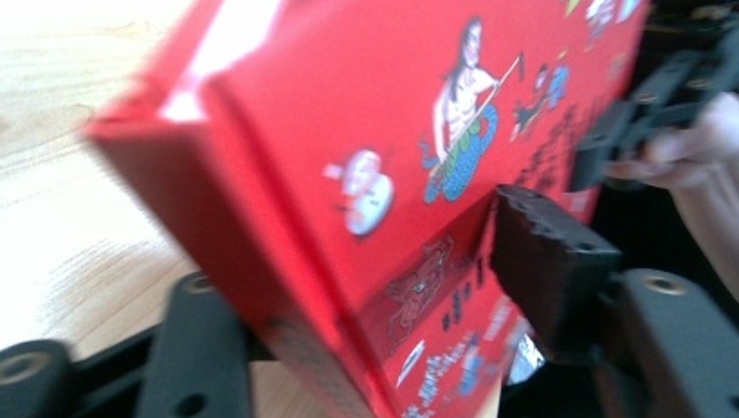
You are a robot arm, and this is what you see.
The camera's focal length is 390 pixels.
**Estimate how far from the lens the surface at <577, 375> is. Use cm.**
approx. 38.7 centimetres

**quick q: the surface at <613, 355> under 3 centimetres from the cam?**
no

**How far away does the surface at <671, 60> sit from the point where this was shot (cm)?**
approx. 19.4 centimetres

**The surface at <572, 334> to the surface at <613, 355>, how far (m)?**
approx. 0.008 metres

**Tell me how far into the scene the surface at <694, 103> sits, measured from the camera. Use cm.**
approx. 17.8 centimetres

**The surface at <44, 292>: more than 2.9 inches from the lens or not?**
yes

